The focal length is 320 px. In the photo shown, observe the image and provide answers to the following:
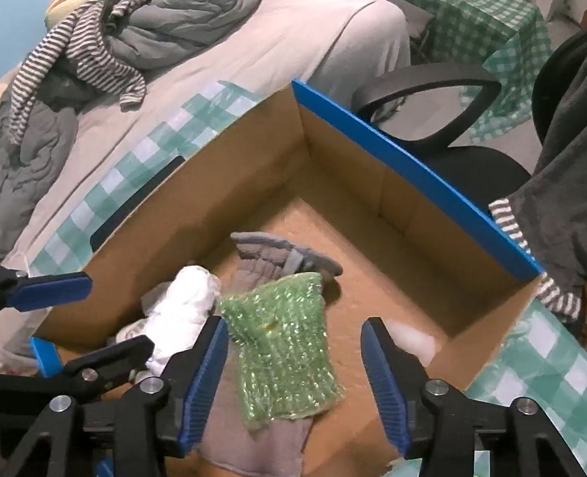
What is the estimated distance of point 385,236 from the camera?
0.930ft

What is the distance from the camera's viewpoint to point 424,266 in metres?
0.27

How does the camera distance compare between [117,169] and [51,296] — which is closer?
[51,296]

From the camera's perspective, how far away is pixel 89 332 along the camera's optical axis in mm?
245

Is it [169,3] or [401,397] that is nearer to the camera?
[401,397]

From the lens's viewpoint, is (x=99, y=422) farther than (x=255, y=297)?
No

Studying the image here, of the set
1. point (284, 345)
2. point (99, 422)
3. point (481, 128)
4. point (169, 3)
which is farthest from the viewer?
point (481, 128)

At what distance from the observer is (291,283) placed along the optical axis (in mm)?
220

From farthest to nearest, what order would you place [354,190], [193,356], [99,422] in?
1. [354,190]
2. [193,356]
3. [99,422]

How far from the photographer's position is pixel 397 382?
0.08 metres

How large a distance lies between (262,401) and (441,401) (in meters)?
0.17

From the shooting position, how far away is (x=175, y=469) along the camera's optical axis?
0.21m

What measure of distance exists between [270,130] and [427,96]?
48.42 inches

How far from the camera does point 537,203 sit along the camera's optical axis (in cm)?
45.1

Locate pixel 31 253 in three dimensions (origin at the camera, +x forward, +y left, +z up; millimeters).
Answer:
(691, 750, -37)

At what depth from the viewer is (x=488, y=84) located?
43.7 cm

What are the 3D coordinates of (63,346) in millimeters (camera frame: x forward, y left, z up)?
(220, 206, -95)

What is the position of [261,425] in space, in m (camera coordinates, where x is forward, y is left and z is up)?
(0.203, 0.023, -0.135)

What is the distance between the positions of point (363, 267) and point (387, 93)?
0.986ft

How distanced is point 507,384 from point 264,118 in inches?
12.13

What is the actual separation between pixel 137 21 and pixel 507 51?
4.298ft

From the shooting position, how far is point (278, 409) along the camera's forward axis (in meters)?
0.21

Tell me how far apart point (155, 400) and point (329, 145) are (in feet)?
0.77
